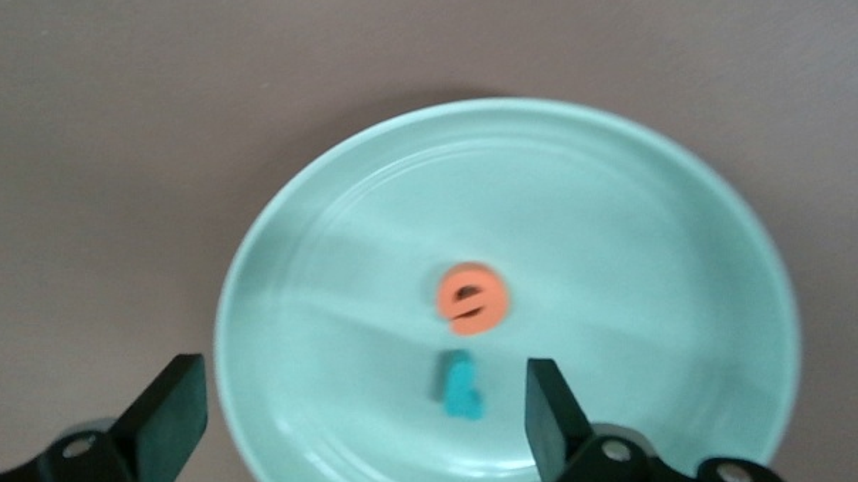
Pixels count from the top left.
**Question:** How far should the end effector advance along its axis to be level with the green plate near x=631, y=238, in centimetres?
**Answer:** ~3.1 cm.

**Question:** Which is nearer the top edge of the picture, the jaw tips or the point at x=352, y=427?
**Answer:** The jaw tips.

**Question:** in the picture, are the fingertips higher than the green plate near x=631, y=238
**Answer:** No.

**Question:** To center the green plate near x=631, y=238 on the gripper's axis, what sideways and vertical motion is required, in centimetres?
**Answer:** Right by 8.9 cm / up by 3.3 cm.

